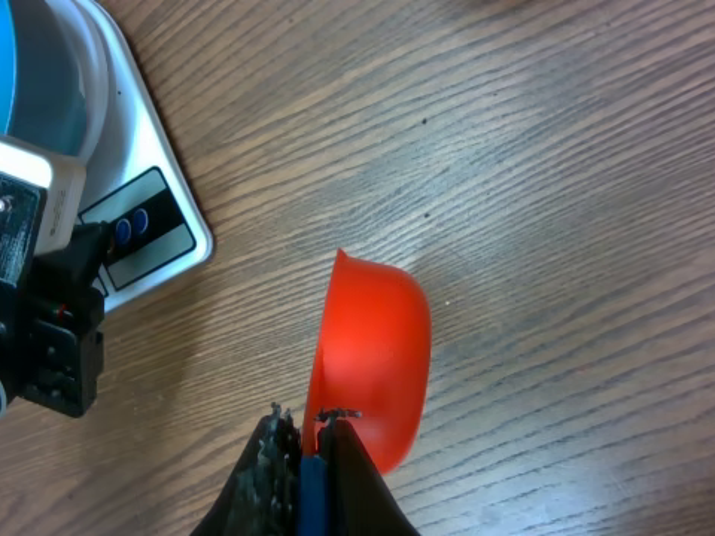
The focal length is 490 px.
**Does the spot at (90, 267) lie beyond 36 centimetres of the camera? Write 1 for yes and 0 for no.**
0

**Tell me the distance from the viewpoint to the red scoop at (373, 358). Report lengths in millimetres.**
123 millimetres.

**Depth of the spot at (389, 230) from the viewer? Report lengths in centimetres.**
27.5 centimetres.

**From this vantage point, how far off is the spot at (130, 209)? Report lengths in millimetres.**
289 millimetres.

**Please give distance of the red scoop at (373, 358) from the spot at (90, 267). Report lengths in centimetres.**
20.2 centimetres.

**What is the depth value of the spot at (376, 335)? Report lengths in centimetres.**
12.5 centimetres.

